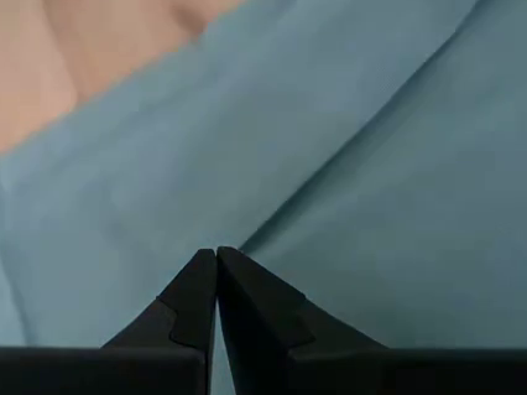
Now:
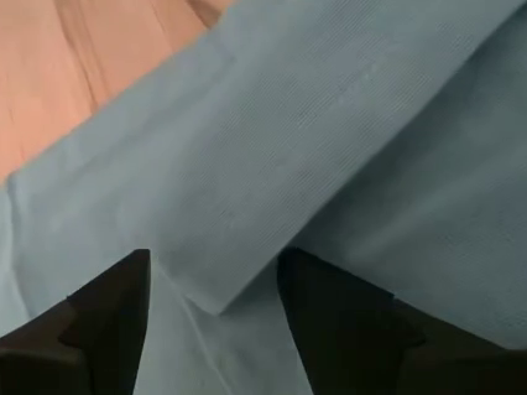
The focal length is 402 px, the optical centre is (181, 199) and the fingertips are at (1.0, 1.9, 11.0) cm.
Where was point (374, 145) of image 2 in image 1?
[338, 142]
